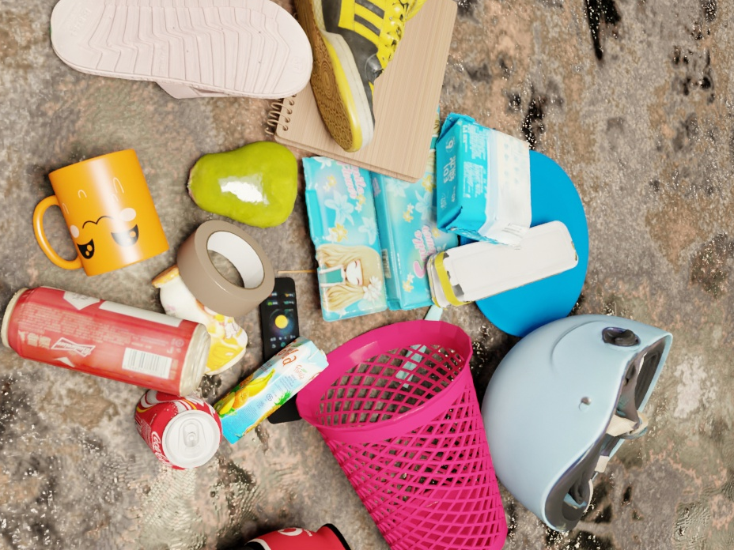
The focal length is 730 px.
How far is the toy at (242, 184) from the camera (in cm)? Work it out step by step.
Edge pixels: (187, 184), (297, 184)
Actual span ≈ 11.0 cm
Apparent span = 297 - 187 = 110 px
Depth = focal length * actual span / apparent span = 730 * 11.0 / 110 = 73.0 cm
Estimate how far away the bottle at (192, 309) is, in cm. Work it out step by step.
Edge pixels: (167, 267), (232, 366)
Actual span ≈ 11.4 cm
Apparent span = sqrt((232 - 167)^2 + (366 - 267)^2) = 118 px
Depth = focal length * actual span / apparent span = 730 * 11.4 / 118 = 70.5 cm
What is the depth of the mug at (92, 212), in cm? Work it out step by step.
Edge pixels: (35, 237), (152, 197)
Actual span ≈ 11.2 cm
Apparent span = sqrt((152 - 35)^2 + (237 - 197)^2) = 124 px
Depth = focal length * actual span / apparent span = 730 * 11.2 / 124 = 65.9 cm
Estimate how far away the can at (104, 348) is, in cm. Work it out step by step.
Edge pixels: (4, 314), (206, 364)
Actual span ≈ 18.3 cm
Apparent span = sqrt((206 - 4)^2 + (364 - 314)^2) = 208 px
Depth = focal length * actual span / apparent span = 730 * 18.3 / 208 = 64.2 cm
